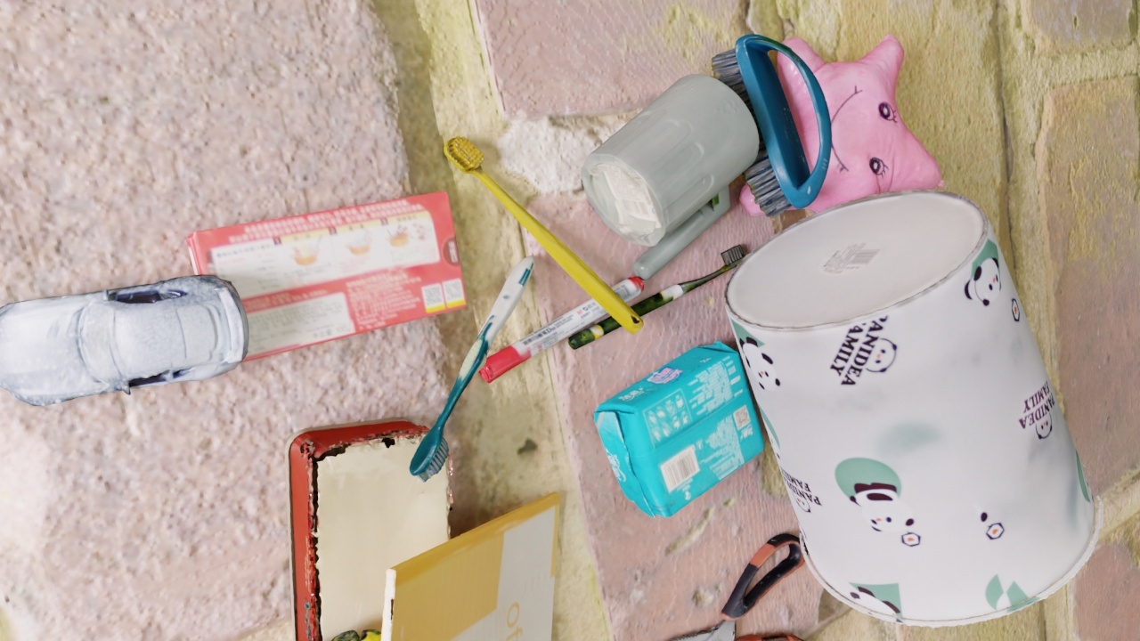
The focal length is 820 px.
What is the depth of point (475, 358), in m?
0.50
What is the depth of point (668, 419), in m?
0.60
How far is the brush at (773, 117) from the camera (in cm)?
62.7
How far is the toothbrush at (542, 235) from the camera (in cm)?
56.0
